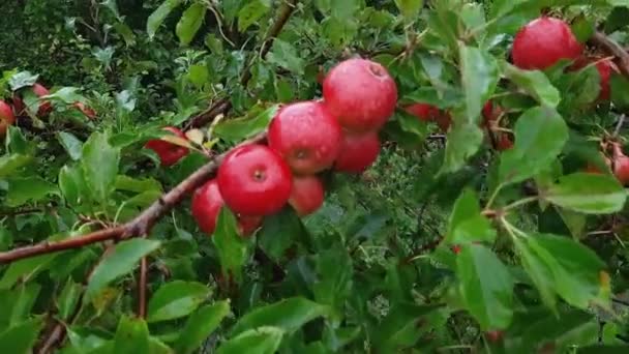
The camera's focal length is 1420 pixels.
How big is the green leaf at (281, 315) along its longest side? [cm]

8 cm

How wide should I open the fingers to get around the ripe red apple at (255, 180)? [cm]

7 cm

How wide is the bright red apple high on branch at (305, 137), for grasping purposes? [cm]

7 cm

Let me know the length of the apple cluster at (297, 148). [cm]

22 cm

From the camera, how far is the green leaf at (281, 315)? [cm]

124 cm

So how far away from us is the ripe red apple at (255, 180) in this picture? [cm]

126 cm

